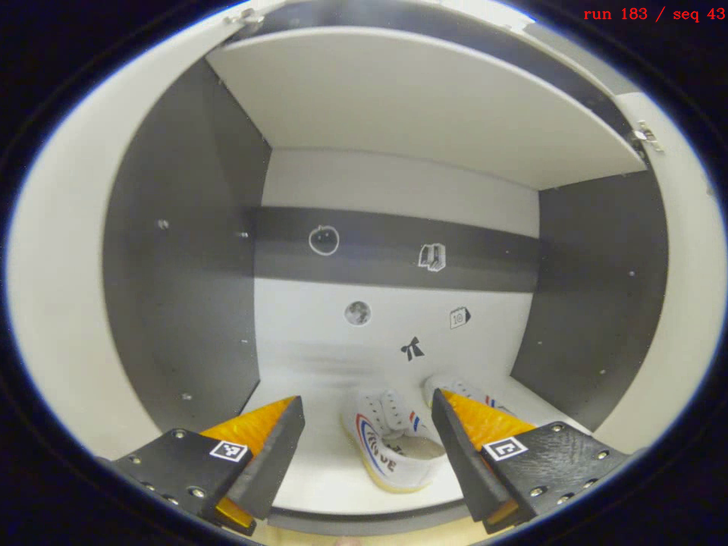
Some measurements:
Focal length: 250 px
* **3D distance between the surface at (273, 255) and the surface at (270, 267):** 2.0 cm
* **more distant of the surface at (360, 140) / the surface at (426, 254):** The surface at (426, 254)
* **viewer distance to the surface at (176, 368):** 14.8 cm
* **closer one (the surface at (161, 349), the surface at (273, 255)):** The surface at (161, 349)
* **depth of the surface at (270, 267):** 34.3 cm
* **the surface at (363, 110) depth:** 21.6 cm
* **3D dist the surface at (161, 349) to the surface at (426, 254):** 36.9 cm
